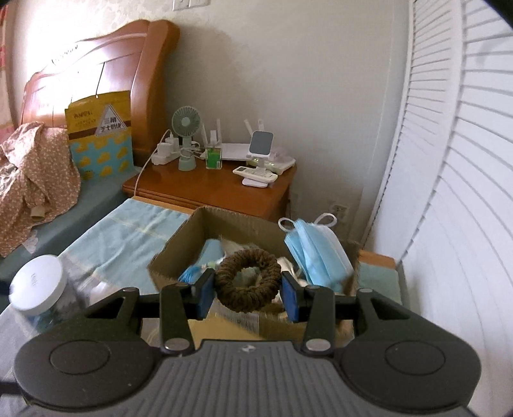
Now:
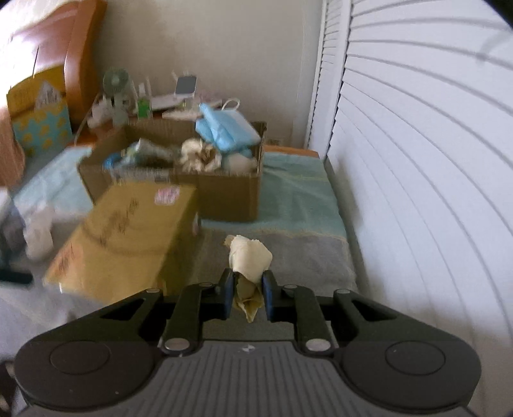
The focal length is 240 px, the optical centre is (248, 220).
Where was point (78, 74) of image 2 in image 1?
[145, 104]
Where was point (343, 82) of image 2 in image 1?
[435, 191]
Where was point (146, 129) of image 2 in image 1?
[225, 219]
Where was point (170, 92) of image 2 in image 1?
[241, 142]
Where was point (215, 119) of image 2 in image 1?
[312, 245]
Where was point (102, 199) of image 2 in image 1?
hidden
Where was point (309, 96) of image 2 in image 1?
[382, 166]
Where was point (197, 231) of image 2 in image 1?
hidden
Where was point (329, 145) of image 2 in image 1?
[406, 251]
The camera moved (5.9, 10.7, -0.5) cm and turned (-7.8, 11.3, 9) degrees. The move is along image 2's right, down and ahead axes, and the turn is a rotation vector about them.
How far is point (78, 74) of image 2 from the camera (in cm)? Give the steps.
Match in image 1: (145, 104)
Lens distortion: too large to triangulate
Depth by eye ≈ 58.3 cm
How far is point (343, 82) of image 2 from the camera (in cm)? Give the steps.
Match in image 1: (435, 191)
Lens distortion: too large to triangulate
Depth by eye ≈ 33.3 cm
